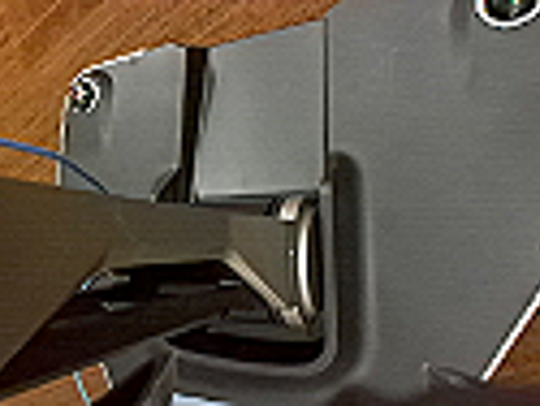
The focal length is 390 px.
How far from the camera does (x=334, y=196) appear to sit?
15.19 inches

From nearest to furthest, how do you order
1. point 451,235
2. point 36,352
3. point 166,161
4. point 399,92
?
point 36,352, point 451,235, point 399,92, point 166,161

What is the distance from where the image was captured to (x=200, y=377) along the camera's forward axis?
1.403 ft

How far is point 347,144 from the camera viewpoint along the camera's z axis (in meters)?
0.415

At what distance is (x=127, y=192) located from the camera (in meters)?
0.514

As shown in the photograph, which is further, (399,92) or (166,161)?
(166,161)

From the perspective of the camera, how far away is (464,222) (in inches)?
14.59

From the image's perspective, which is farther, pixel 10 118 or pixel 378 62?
pixel 10 118

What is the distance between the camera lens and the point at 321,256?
369mm

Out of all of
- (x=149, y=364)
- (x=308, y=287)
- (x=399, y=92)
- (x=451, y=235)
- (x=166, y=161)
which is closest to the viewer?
(x=149, y=364)

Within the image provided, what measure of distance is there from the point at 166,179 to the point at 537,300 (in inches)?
15.74

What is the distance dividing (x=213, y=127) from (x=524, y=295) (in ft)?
1.264

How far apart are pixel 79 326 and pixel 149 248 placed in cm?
4.8

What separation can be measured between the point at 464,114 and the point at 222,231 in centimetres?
27.4

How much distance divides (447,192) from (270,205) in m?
0.167

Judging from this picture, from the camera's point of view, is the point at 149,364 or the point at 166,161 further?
the point at 166,161

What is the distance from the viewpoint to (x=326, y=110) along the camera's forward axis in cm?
45.4

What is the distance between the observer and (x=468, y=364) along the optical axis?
1.144 ft

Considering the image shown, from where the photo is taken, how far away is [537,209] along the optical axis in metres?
0.352

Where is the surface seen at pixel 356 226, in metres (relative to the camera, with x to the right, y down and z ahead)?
(0.083, 0.023, 0.387)

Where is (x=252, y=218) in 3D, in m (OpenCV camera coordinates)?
(-0.013, 0.011, 0.290)

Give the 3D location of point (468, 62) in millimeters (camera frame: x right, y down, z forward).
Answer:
(192, -136, 393)

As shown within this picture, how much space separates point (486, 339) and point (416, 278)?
72 millimetres
